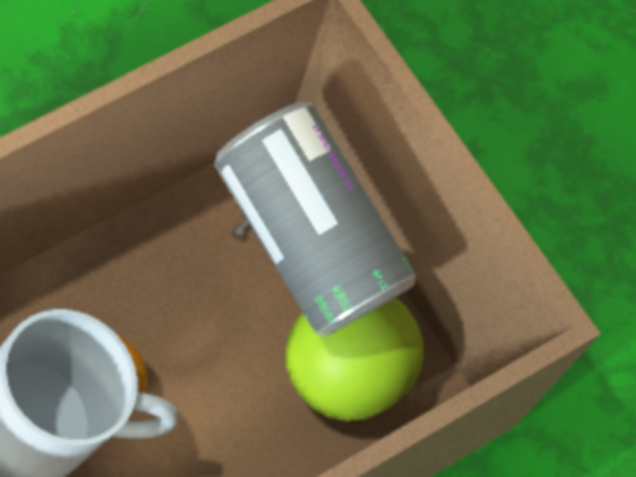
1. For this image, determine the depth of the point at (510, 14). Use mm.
1211 millimeters
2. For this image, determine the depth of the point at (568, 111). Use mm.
1187 millimeters
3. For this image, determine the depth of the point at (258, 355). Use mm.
1077 millimeters
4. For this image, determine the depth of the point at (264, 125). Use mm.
954 millimeters
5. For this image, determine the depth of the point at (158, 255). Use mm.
1093 millimeters
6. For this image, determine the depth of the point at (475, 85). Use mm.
1184 millimeters
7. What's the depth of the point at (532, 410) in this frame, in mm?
1095 millimeters
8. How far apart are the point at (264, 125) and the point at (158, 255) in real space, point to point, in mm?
173 millimeters
